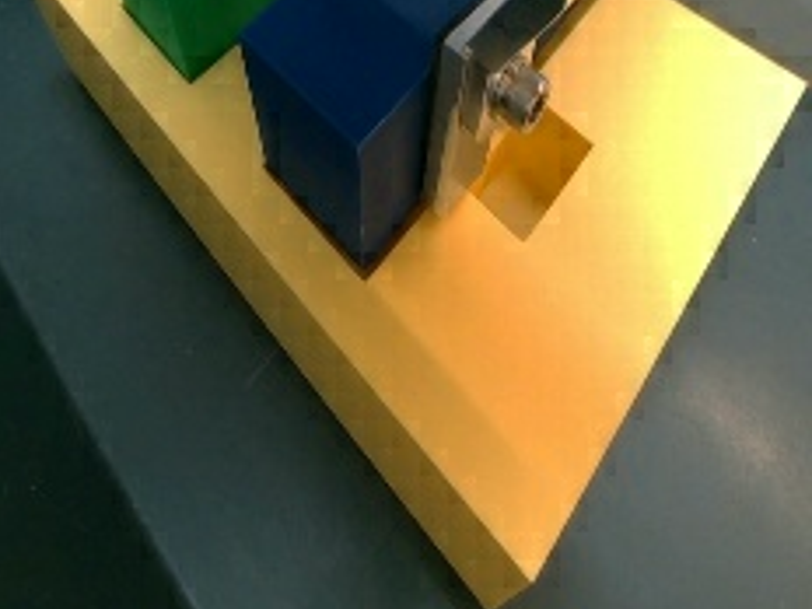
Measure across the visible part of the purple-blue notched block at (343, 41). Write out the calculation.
True span ≈ 3.9 cm
Opposite edges: (263, 12), (430, 74)
Apparent span = √((430 − 263)² + (74 − 12)²) = 178 px
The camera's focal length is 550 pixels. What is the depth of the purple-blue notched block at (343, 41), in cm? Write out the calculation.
Depth = focal length × true span / apparent span = 550 × 3.9 / 178 = 12.1 cm
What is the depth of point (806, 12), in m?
0.049
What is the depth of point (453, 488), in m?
0.115
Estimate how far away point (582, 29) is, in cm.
16.7
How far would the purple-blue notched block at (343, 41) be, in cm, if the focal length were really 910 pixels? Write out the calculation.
Depth = focal length × true span / apparent span = 910 × 3.9 / 178 = 19.9 cm
